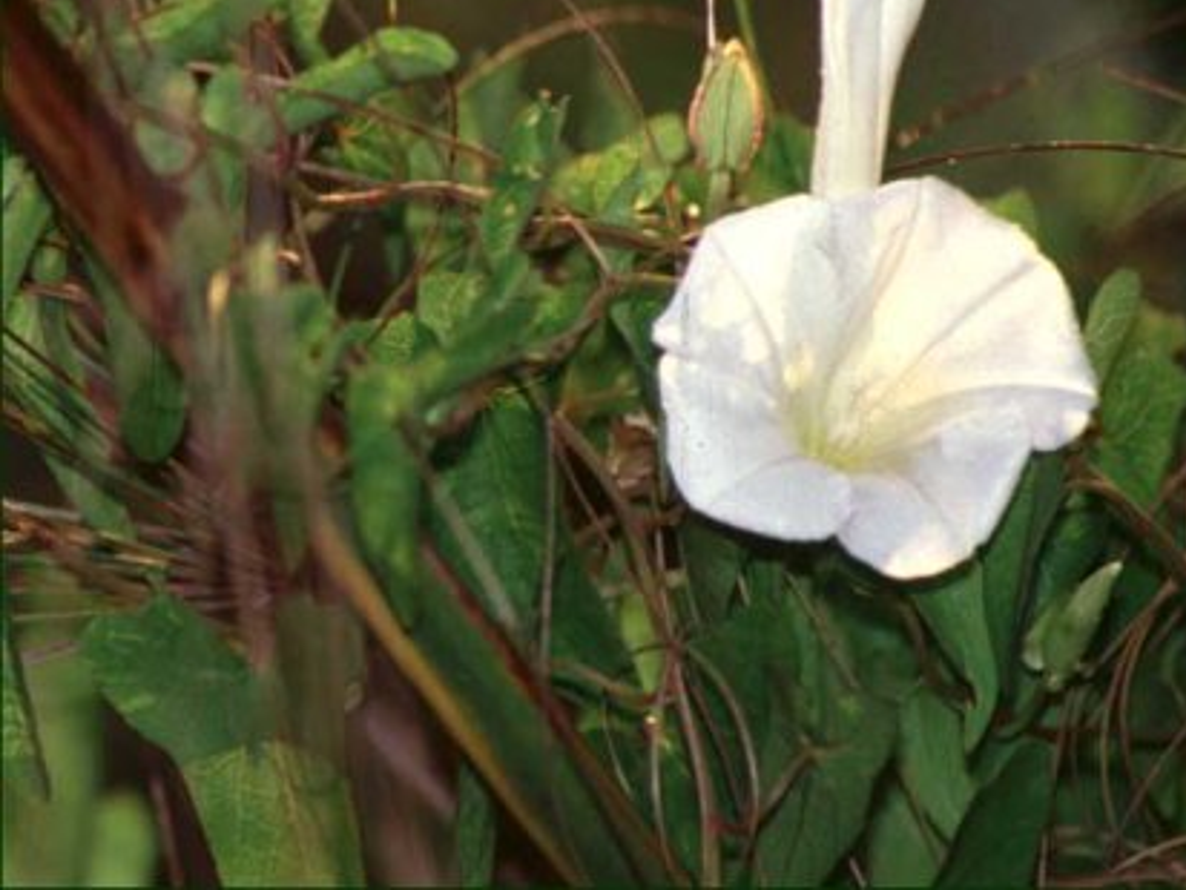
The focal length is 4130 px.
The true width of the small green bud located at (1069, 627) is 0.7 centimetres.
The real-world length of the small green bud located at (1069, 627) comes to approximately 1.7 centimetres.
The small green bud located at (1069, 627) is at a depth of 52.2 centimetres.
